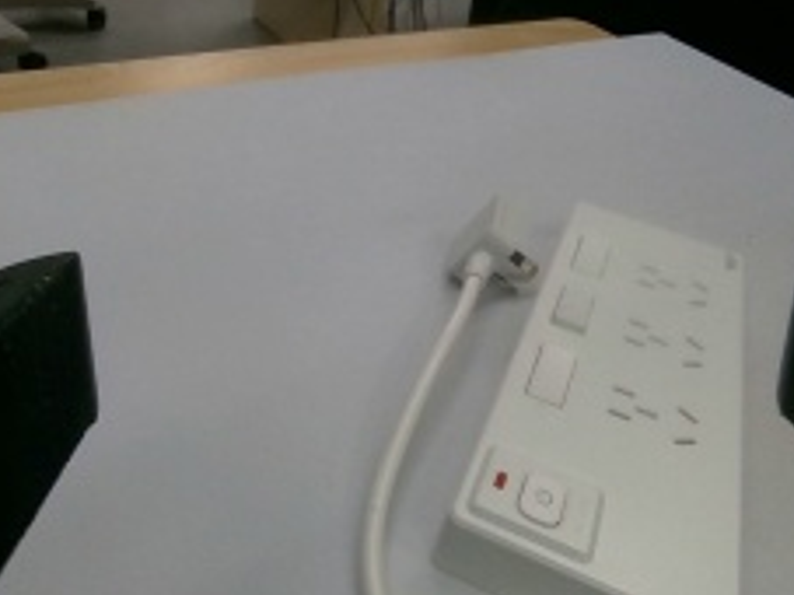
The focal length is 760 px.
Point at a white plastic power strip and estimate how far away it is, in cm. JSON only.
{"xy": [596, 516], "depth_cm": 23.2}
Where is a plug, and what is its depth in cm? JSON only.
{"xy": [487, 239], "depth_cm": 33.8}
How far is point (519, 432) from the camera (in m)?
0.257
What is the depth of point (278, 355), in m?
0.306
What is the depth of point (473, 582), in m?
0.234
